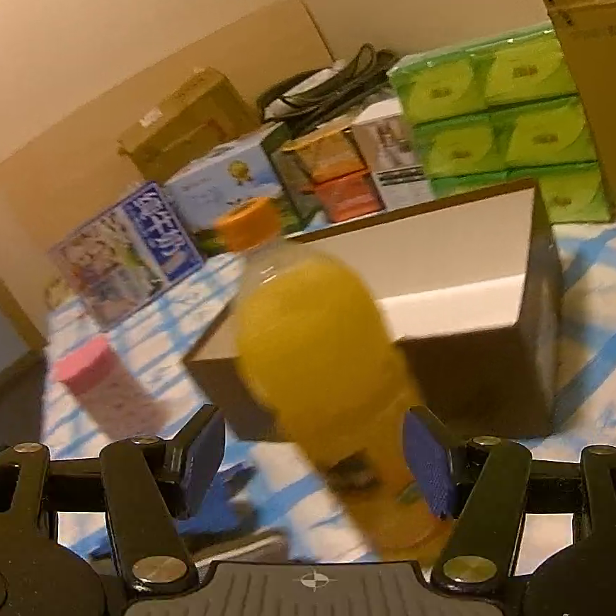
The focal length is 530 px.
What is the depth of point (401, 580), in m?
0.060
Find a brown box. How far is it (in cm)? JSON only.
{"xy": [202, 115], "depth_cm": 164.2}
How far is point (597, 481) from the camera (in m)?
0.081
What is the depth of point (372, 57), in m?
1.592
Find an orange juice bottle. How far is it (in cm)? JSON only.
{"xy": [316, 357], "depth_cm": 27.0}
